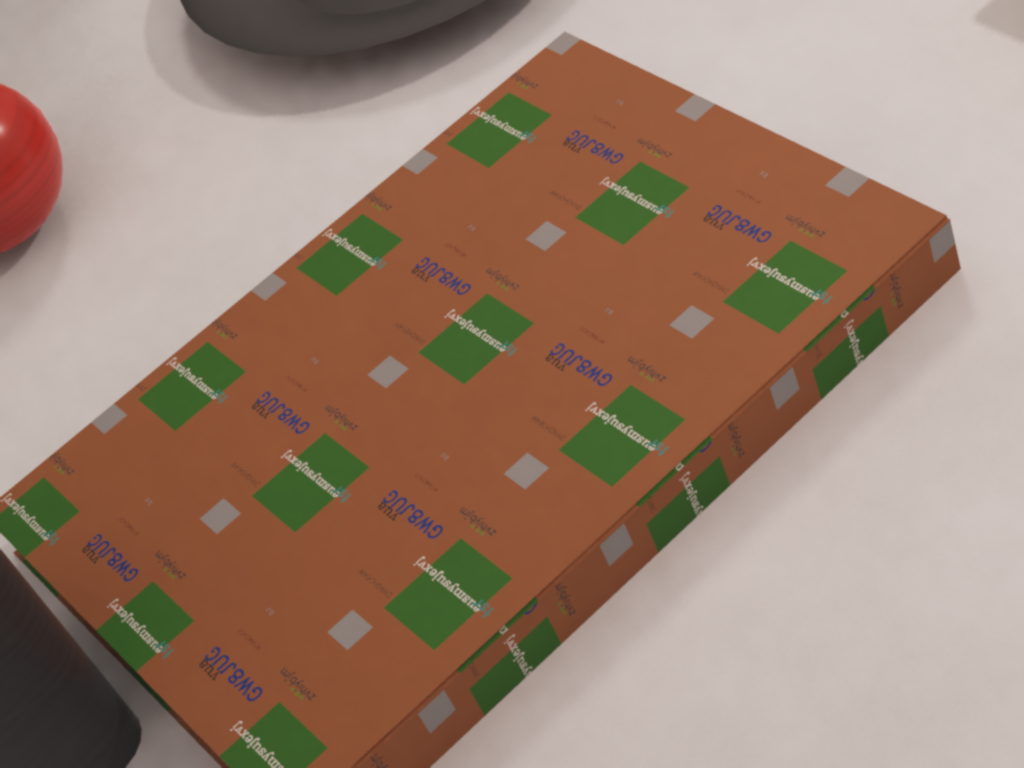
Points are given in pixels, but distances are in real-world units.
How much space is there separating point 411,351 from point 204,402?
6.3cm

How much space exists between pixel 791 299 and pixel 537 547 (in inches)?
3.85

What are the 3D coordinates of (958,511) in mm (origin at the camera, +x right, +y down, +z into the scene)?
(111, 32, 511)

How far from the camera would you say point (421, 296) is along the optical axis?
1.948 feet

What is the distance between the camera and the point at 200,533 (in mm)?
558

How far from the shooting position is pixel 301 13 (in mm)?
733

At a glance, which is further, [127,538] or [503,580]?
[127,538]

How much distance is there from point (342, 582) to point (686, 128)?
176 millimetres

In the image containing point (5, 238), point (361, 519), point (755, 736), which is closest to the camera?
point (755, 736)

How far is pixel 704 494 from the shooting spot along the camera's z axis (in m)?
0.53

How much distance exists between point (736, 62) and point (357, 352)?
0.16 metres

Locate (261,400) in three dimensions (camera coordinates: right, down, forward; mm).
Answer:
(-71, 5, 586)

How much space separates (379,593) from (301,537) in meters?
0.03

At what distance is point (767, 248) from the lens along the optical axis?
0.56 m

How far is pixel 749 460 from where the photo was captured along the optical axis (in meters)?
0.54

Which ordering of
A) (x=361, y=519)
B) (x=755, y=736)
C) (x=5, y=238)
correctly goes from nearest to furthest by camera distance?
(x=755, y=736) → (x=361, y=519) → (x=5, y=238)

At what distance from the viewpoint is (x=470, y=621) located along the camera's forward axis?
0.51 meters

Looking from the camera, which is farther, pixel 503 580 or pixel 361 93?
pixel 361 93

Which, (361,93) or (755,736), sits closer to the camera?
(755,736)

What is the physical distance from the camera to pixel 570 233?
23.29 inches

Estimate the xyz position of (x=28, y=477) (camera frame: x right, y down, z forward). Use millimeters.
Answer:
(-140, 27, 595)

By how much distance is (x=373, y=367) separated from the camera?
0.58 meters

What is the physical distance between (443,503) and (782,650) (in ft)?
0.32
